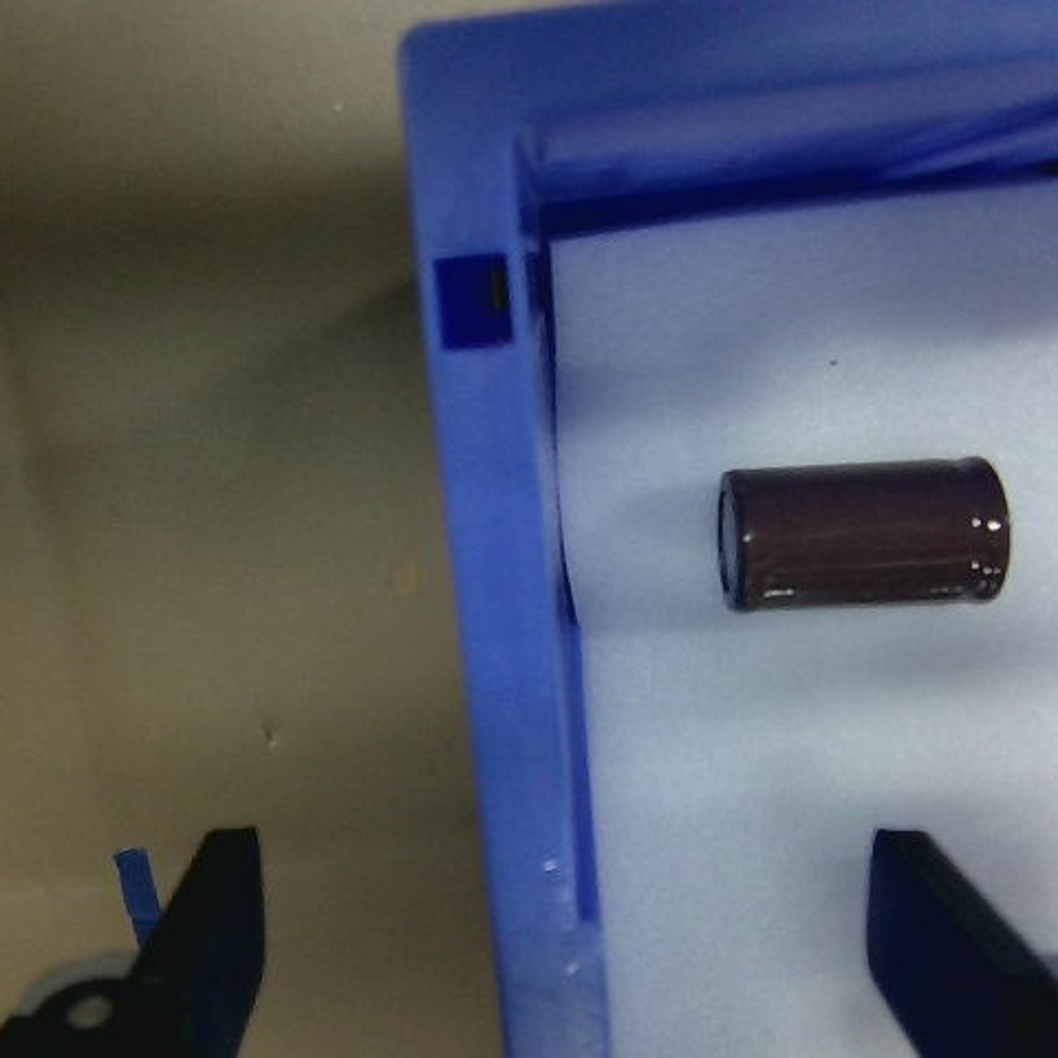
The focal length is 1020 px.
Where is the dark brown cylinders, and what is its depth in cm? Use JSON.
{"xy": [862, 534], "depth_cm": 19.4}
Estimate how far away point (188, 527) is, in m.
0.263
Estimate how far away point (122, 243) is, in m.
0.248
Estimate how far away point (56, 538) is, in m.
0.266
